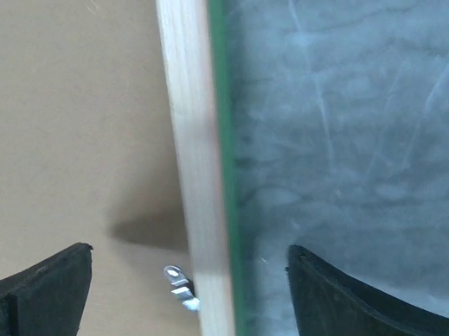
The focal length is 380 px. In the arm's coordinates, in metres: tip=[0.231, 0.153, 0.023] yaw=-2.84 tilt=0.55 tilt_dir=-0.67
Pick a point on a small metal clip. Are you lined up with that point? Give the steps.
Small metal clip: pixel (182, 285)
Spot straight below the gripper: (191, 248)
Error right in the image: about -0.008 m
Error up in the image: about -0.027 m
Image right, in the arm's axes = (cos(yaw), sin(yaw)) = (cos(-2.84), sin(-2.84)) = (-0.955, -0.297)
Image up, in the arm's axes = (-sin(yaw), cos(yaw)) = (0.297, -0.955)
Move = error right * image right + error up * image up = -0.008 * (-0.955, -0.297) + (-0.027) * (0.297, -0.955) = (0.000, 0.028) m
New position = tip + move = (0.231, 0.153) + (0.000, 0.028) = (0.231, 0.181) m
Length of the move = sqrt(0.000^2 + 0.028^2) = 0.028 m
Lined up (within 0.02 m)? 0.028 >= 0.02, so no
